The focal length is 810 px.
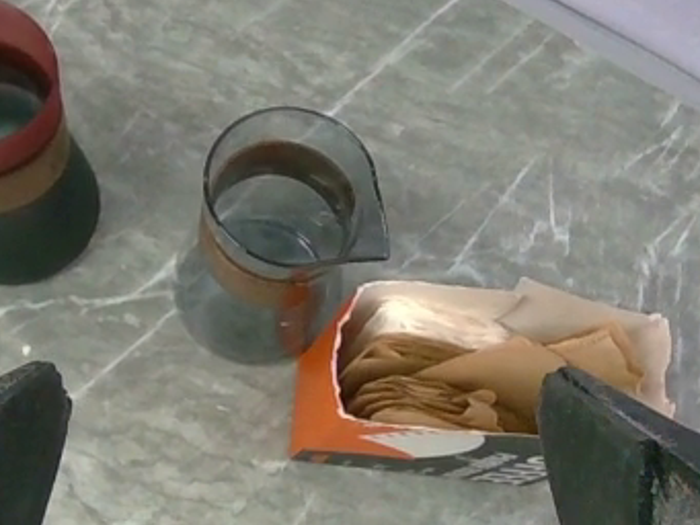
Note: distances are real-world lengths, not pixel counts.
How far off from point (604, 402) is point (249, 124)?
0.790 ft

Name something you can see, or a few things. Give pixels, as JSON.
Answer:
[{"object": "brown band", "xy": [255, 279]}]

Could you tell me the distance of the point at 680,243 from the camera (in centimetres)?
51.8

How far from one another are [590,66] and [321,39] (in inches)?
7.31

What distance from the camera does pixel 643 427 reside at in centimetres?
10.7

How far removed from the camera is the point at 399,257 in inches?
18.50

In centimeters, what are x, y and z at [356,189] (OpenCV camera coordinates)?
(0.2, -3.2, 35.5)

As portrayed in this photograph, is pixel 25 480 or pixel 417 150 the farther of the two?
pixel 417 150

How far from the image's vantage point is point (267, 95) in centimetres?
48.8

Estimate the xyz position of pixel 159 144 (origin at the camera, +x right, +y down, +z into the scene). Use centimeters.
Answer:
(-10.9, -6.7, 46.1)

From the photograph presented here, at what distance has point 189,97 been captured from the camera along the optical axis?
0.48 metres

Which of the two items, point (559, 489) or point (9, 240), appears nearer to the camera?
point (559, 489)

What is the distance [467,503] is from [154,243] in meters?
0.22

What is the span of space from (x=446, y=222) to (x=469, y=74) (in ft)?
0.35

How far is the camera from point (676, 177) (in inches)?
21.10

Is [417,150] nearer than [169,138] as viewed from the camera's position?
No

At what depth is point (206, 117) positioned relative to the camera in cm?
47.4

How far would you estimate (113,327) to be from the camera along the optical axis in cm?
41.9
